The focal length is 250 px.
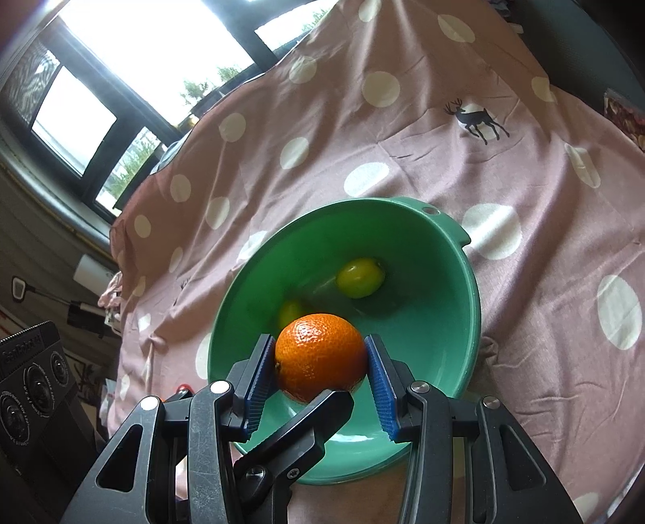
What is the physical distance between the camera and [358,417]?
6.92 inches

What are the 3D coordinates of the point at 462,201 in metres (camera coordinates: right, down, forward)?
(0.149, -0.079, 0.224)

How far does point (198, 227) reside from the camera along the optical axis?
1.697 ft

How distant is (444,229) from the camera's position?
0.135 m

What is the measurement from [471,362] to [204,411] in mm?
108

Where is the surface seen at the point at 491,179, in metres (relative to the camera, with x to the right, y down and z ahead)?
(0.195, -0.111, 0.220)

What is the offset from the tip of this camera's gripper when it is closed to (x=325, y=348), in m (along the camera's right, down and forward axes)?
(0.000, -0.007, -0.031)

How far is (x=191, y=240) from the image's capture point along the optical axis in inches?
20.82

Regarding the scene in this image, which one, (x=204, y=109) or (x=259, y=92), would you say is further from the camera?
(x=204, y=109)

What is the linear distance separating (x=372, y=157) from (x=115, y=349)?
2385mm

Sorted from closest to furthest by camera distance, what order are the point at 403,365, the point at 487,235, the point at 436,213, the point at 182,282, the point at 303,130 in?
the point at 403,365 → the point at 436,213 → the point at 487,235 → the point at 303,130 → the point at 182,282

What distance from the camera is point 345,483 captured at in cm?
9.1

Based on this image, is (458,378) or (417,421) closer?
(417,421)

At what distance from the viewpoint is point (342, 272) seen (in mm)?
225

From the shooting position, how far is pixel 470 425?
6.2 cm

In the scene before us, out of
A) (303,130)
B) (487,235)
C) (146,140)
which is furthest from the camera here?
(146,140)

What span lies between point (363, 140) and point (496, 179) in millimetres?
228

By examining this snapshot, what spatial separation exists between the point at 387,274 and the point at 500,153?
0.763 ft

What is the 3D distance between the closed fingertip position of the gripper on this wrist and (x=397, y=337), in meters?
0.092

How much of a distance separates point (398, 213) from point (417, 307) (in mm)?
80

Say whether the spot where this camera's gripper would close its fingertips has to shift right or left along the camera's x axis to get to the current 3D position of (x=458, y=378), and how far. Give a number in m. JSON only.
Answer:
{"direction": "right", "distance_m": 0.062}

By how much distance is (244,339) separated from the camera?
0.738 ft

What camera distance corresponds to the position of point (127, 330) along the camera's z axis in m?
0.545

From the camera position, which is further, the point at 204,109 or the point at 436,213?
the point at 204,109

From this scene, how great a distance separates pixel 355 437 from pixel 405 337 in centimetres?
9.2

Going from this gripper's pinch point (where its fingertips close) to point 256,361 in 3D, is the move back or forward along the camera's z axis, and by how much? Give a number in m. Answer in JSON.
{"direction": "back", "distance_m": 0.034}

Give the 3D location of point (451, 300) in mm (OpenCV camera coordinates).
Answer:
(91, 17, 157)
